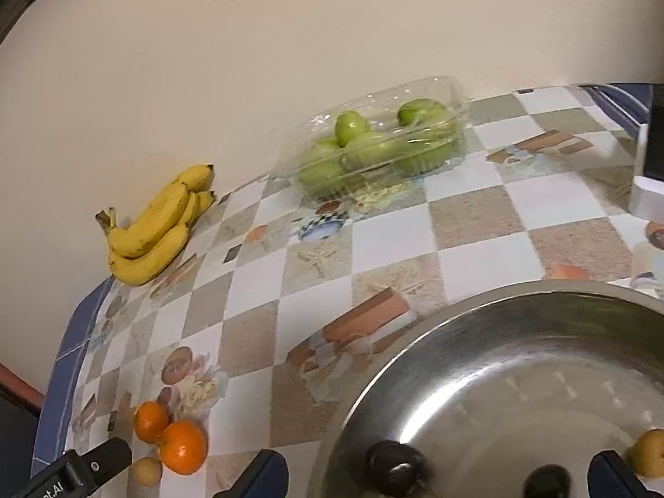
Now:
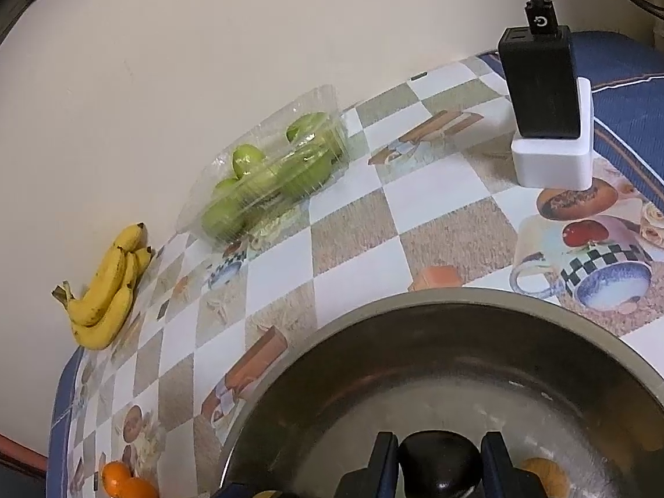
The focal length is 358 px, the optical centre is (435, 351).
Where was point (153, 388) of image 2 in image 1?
[213, 331]
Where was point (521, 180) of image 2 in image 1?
[632, 209]
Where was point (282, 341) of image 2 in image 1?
[402, 303]
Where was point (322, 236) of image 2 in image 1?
[442, 215]
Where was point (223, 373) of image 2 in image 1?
[321, 325]
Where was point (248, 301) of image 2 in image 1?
[354, 260]
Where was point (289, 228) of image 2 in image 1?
[402, 200]
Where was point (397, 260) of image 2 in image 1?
[526, 252]
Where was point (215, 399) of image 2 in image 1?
[308, 350]
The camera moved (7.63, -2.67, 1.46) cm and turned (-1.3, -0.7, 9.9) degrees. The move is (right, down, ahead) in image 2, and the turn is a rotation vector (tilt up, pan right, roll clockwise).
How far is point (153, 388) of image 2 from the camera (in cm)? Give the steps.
Match in image 1: (213, 331)
Lens distortion: too large to triangulate
Depth ≈ 26.8 cm
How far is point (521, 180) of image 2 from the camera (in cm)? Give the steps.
Match in image 1: (632, 209)
Lens distortion: too large to triangulate
Depth ≈ 20.6 cm
